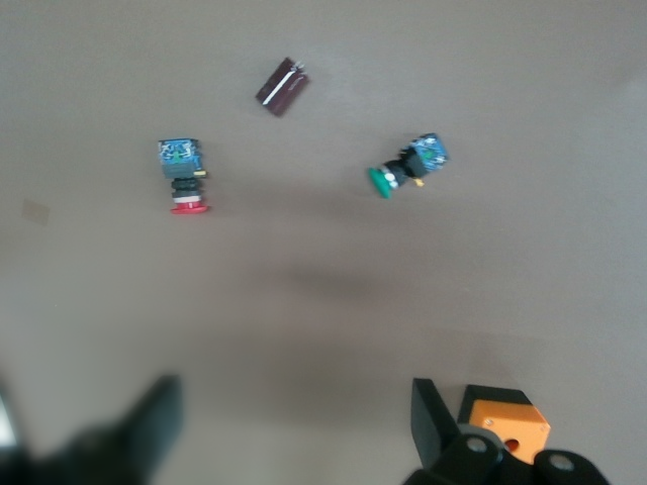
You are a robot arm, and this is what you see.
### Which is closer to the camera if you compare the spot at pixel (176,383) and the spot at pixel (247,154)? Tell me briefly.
The spot at pixel (176,383), it seems.

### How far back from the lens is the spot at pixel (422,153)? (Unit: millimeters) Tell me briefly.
Close to 401 mm.

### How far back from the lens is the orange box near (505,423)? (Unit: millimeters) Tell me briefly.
Close to 447 mm.

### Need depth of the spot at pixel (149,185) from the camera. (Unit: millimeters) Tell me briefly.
It's roughly 435 mm from the lens.

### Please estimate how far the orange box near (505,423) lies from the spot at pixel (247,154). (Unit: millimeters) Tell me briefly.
~424 mm

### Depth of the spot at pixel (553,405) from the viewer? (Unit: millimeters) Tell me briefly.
About 510 mm from the camera.

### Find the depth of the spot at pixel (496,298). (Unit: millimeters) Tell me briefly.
About 469 mm from the camera.

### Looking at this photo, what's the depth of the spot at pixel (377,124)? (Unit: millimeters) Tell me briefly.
The spot at pixel (377,124) sits about 416 mm away.

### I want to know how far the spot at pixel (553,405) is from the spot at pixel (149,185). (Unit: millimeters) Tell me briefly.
About 575 mm apart.

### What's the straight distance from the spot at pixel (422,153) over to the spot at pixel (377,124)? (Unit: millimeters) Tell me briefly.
57 mm

